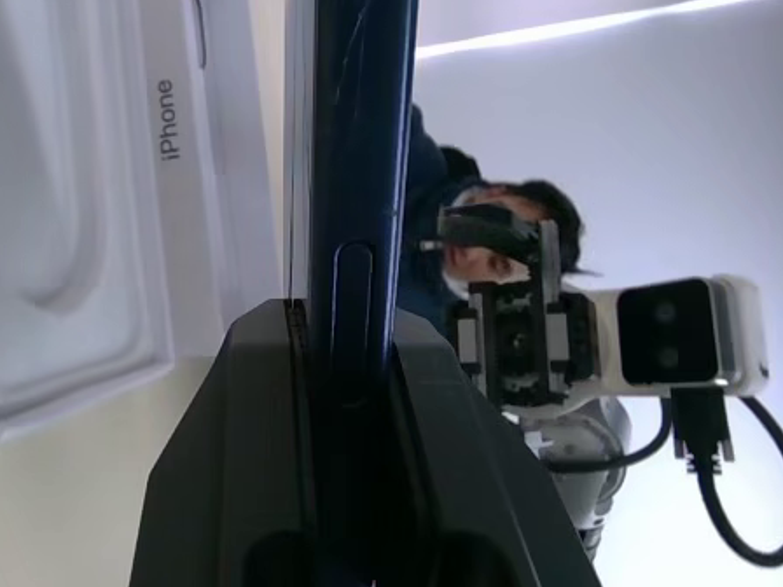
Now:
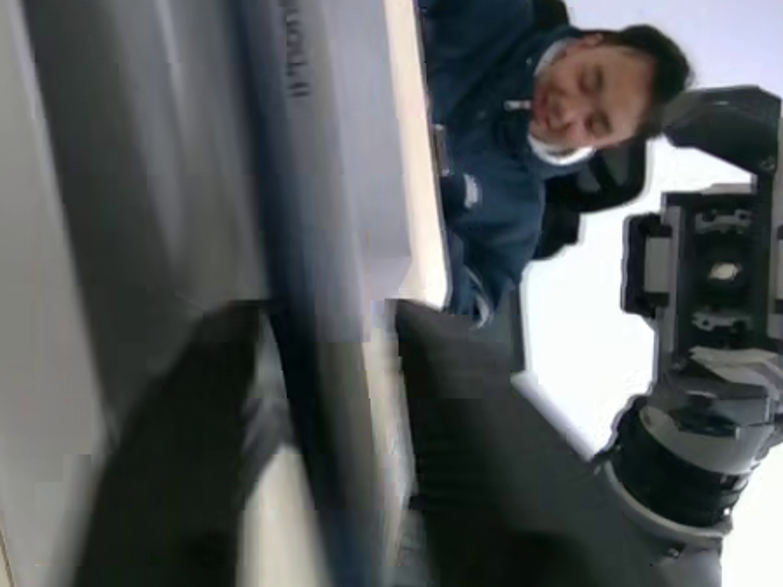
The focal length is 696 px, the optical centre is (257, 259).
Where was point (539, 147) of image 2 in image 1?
[452, 284]
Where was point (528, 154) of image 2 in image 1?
[444, 290]
